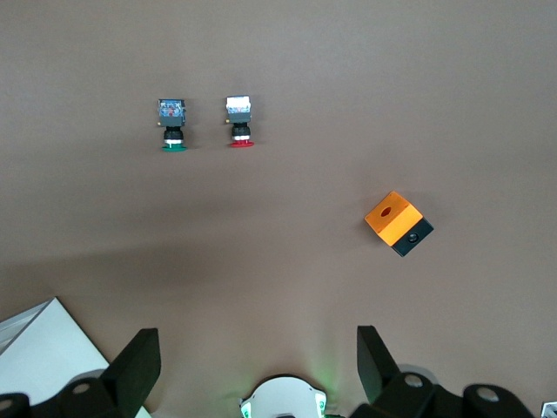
Question: Depth difference? the spot at <202, 374> vs. the spot at <132, 269>.
a) 184 mm
b) 101 mm
c) 55 mm
Answer: b

Question: Which would the camera see as farther away: the spot at <164, 194> or the spot at <427, 383>?
a) the spot at <164, 194>
b) the spot at <427, 383>
Answer: a

Question: Which lies at a shorter distance from the camera: the spot at <216, 224> or the spot at <286, 44>?
a) the spot at <286, 44>
b) the spot at <216, 224>
Answer: a

Question: Along the viewing direction, how far away is the spot at <75, 47>?
a) 487 mm
b) 974 mm
Answer: a

Question: Measure the straight-line distance from the spot at <202, 374> to the spot at <75, 47>.
a) 416 mm
b) 649 mm
Answer: b

Question: In three-dimensional space, how far apart are the spot at <216, 224> and the spot at <427, 383>?
a) 522 mm
b) 911 mm
c) 299 mm
Answer: a

